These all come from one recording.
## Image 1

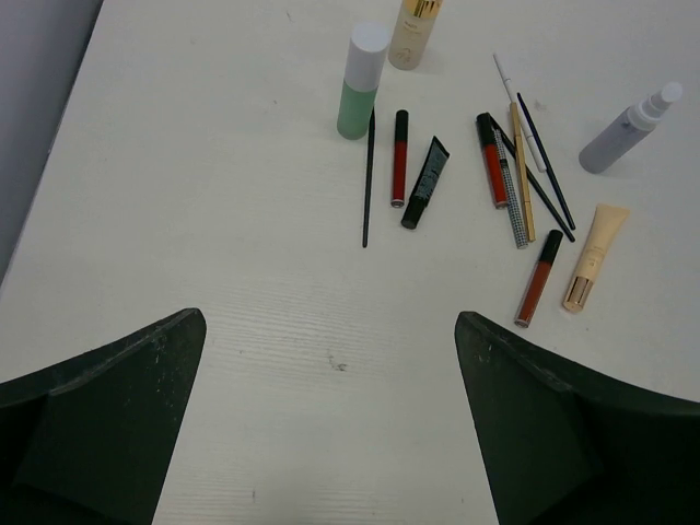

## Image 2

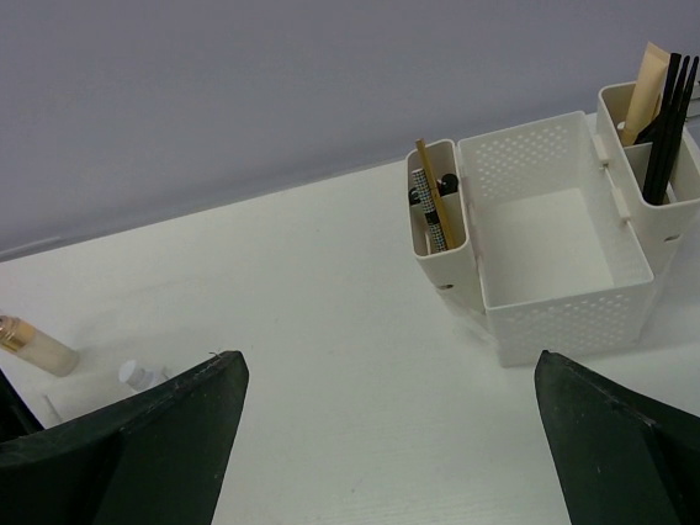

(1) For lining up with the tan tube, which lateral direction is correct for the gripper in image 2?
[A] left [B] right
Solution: B
